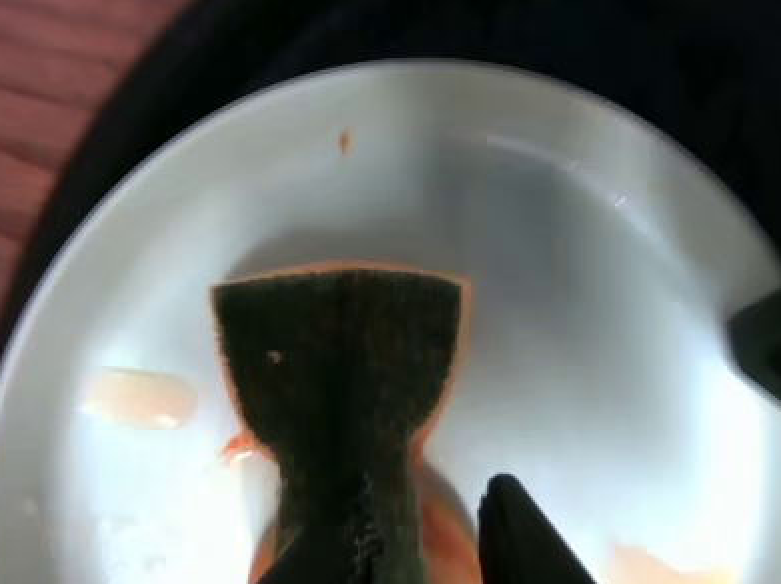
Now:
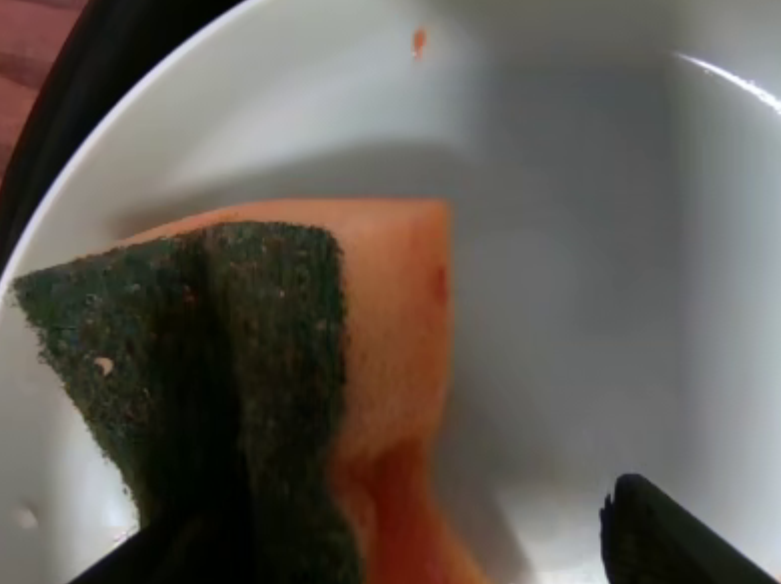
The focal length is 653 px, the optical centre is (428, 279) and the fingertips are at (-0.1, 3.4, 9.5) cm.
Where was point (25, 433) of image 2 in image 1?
[32, 437]
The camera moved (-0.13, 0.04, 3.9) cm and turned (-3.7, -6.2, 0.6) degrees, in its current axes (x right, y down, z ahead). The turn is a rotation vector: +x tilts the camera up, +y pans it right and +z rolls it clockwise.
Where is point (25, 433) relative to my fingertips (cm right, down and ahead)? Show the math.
Same point in image 1: (32, 437)
Lens distortion: small
Corrected for the turn = (32, 437) rotated by (3.7, 6.2, -0.6) degrees = (129, 389)
Disparity in x = 129 - 25 = 104 px
Pixels from centre = 129 - 428 = -299 px
Depth = (focal length * move right - pixels from centre * move ahead) / disparity = (653 * (-0.13) - (-299) * 3.9) / 104 = (-84.89 - (-1166.1)) / 104 = 1081.21 / 104 = 10.4 cm
Right of the camera = (x - centre x) * depth / focal length = (25 - 428) * 10.4 / 653 = -6.4 cm
Down from the camera = (y - centre y) * depth / focal length = (433 - 279) * 10.4 / 653 = 2.5 cm
Offset = (right, down, depth) - fingertips = (-6.4, 2.5, 10.4) - (-0.1, 3.4, 9.5) = (-6.3, -0.9, 0.9) cm
If I closed now, would that point be between the fingertips? no
